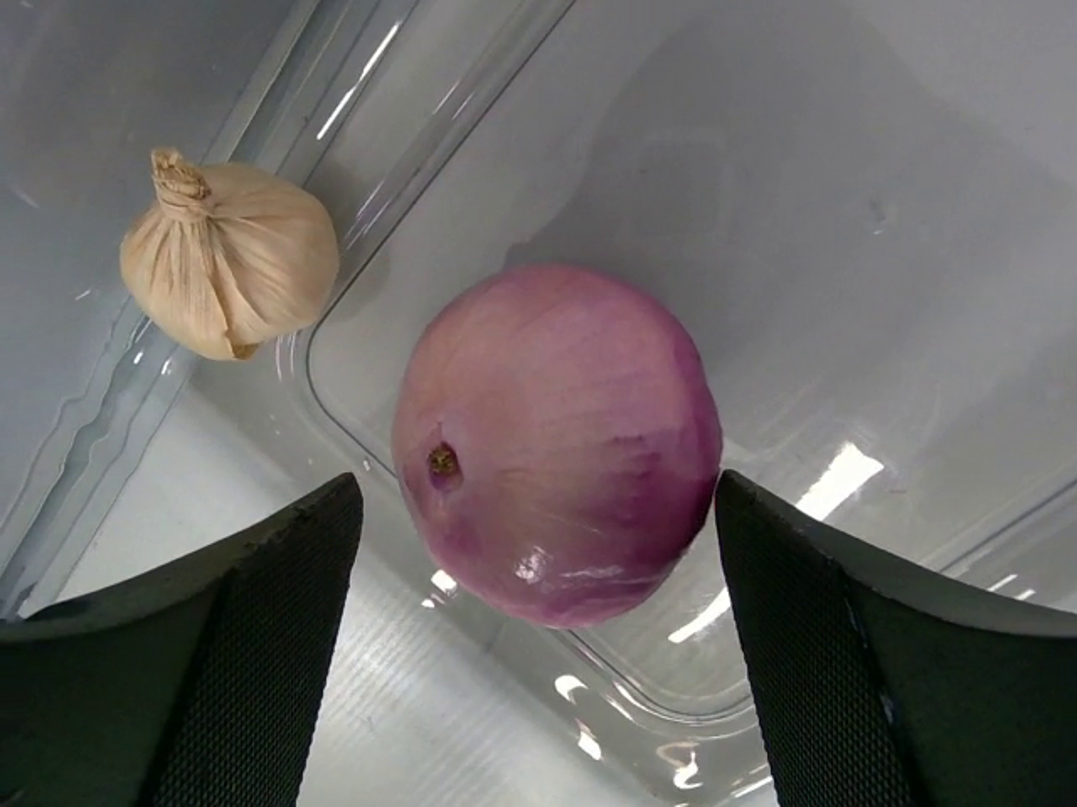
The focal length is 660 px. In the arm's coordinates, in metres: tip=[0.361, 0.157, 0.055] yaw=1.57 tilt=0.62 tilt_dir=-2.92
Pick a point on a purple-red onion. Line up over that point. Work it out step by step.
Purple-red onion: pixel (556, 446)
Spot straight below the gripper: (530, 476)
Offset right in the picture ≈ 0.010 m
Offset up in the picture ≈ 0.018 m
Picture right, in the arm's axes = (cos(yaw), sin(yaw)) = (cos(1.57), sin(1.57)) = (0.001, 1.000)
Picture up, in the arm's axes = (-sin(yaw), cos(yaw)) = (-1.000, 0.001)
Move = offset right × picture right + offset up × picture up = 0.010 × (0.001, 1.000) + 0.018 × (-1.000, 0.001) = (-0.018, 0.010) m
Goal = tip + move = (0.361, 0.157) + (-0.018, 0.010) = (0.343, 0.167) m
Length of the move = √((-0.018)² + 0.010²) = 0.021 m
Lined up before the move (within 0.02 m)? 0.021 ≥ 0.02, so no
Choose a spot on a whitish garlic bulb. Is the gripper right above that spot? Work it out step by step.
Whitish garlic bulb: pixel (228, 253)
Spot straight below the gripper: (530, 476)
Offset right in the picture ≈ -0.064 m
Offset up in the picture ≈ 0.050 m
Picture right, in the arm's axes = (cos(yaw), sin(yaw)) = (cos(1.57), sin(1.57)) = (0.001, 1.000)
Picture up, in the arm's axes = (-sin(yaw), cos(yaw)) = (-1.000, 0.001)
Move = offset right × picture right + offset up × picture up = -0.064 × (0.001, 1.000) + 0.050 × (-1.000, 0.001) = (-0.050, -0.064) m
Goal = tip + move = (0.361, 0.157) + (-0.050, -0.064) = (0.311, 0.093) m
Length of the move = √((-0.050)² + (-0.064)²) = 0.081 m
Lined up (within 0.02 m)? 0.081 ≥ 0.02, so no
